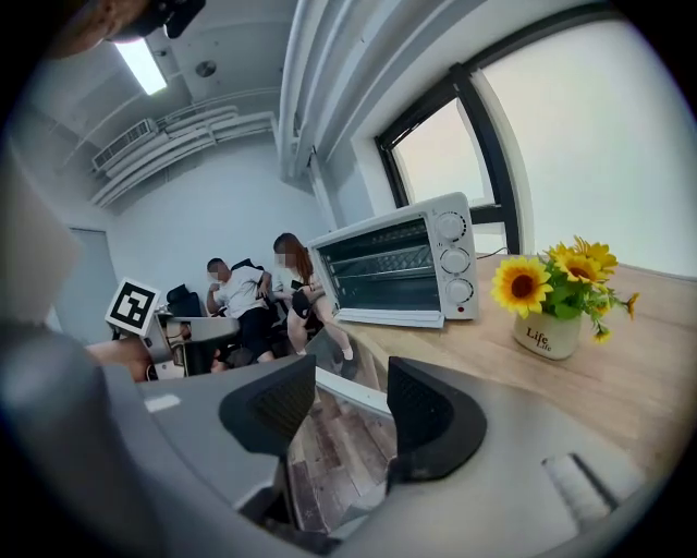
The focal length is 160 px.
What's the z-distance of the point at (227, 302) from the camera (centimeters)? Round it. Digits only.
155
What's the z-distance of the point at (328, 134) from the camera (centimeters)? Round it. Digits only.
133
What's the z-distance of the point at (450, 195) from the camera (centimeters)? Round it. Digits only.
23
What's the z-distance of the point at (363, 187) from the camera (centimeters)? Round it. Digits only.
134
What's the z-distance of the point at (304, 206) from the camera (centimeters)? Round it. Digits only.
212
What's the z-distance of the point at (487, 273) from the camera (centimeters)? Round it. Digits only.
47
